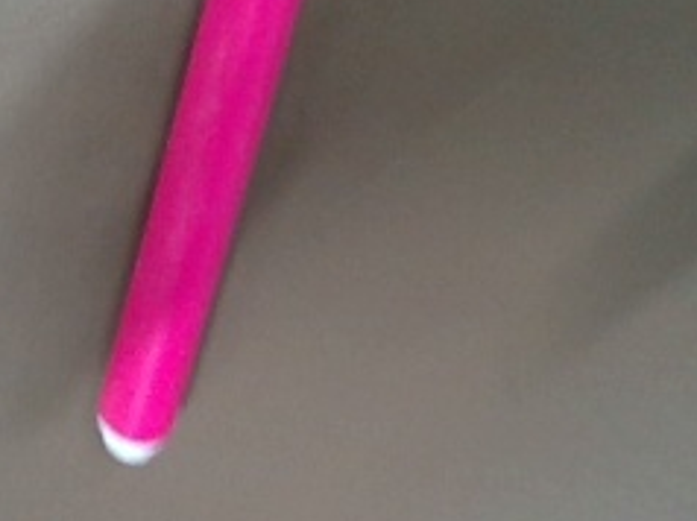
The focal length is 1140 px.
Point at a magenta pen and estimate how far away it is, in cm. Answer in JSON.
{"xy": [206, 212], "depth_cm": 20.7}
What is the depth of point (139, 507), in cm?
24.9
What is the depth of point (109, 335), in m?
0.23
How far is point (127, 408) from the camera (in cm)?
22.7
